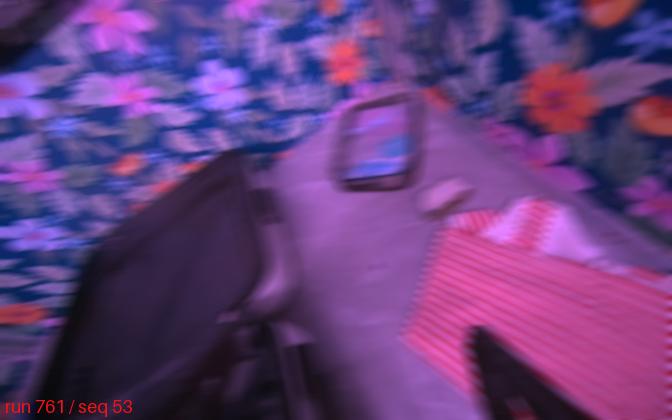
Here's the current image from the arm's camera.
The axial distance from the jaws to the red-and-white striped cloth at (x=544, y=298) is 4 in.
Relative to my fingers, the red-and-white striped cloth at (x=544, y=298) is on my right.
